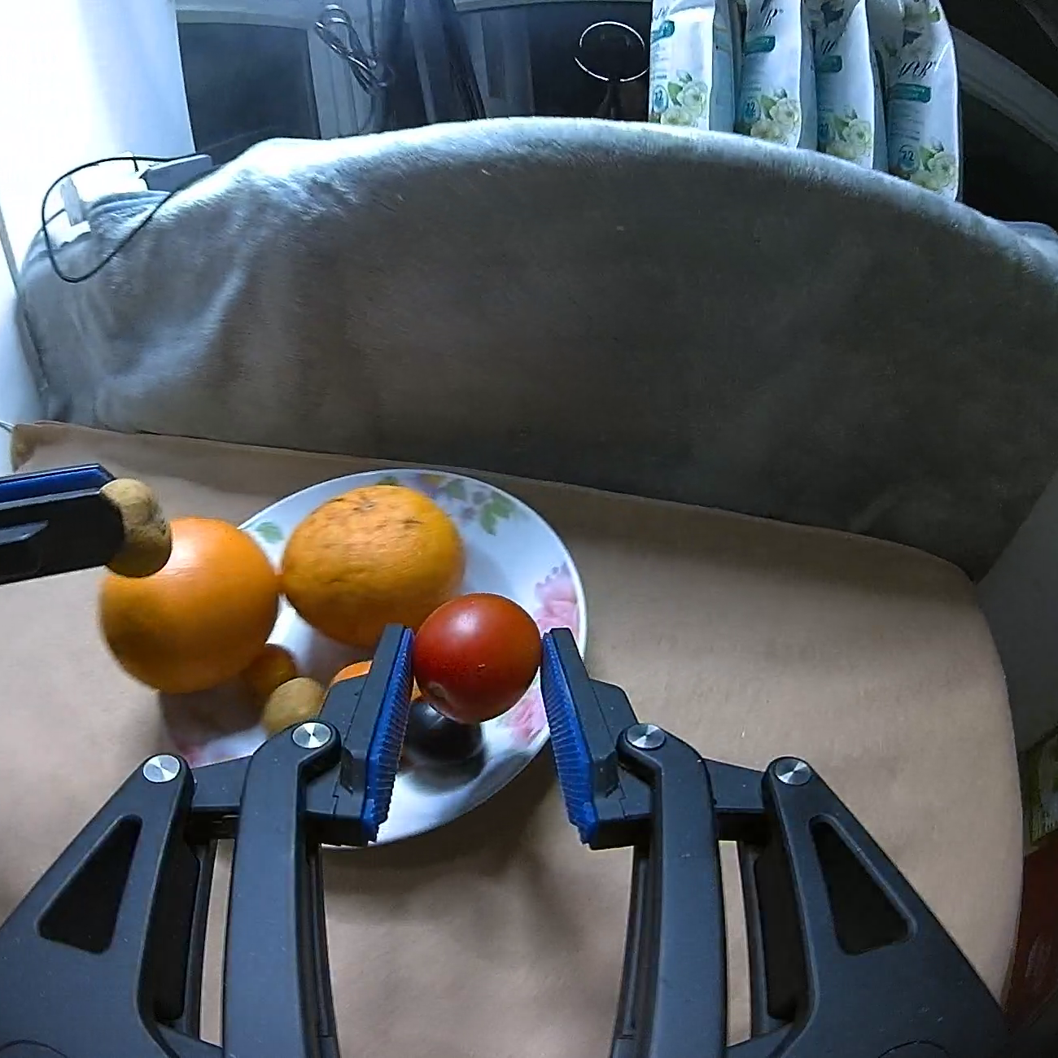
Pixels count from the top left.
Which half of the picture (left or right) would you mask so that the brown-green fruit at [139, 527] stays visible? -> right
Suppose another picture is butted against this photo's right edge. Is the smooth orange at [192, 607] nearer that shared border than the opposite edge? -> no
Turn this picture upside down. Is the brown-green fruit at [139, 527] then on the left or right of the dark fruit at [446, 737]? -> right
Were the dark fruit at [446, 737] swapped with the smooth orange at [192, 607], would the dark fruit at [446, 737] move toward the left side of the frame? -> yes
